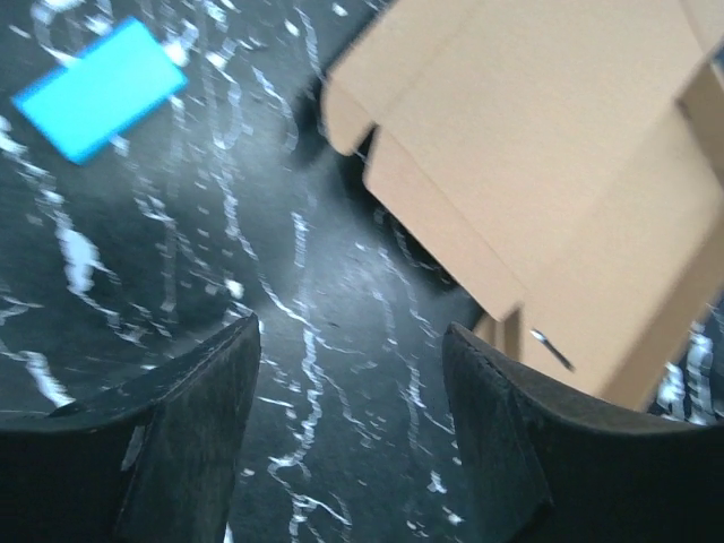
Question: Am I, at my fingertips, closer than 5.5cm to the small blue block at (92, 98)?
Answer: No

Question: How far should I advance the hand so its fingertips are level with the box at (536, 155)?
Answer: The box at (536, 155): 11.9cm.

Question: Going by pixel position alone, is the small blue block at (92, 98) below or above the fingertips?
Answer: The small blue block at (92, 98) appears above the fingertips in the image.

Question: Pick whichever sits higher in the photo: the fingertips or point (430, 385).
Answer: The fingertips are higher in the photo.

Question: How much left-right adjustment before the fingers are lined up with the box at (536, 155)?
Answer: About 9.8cm right, I think.

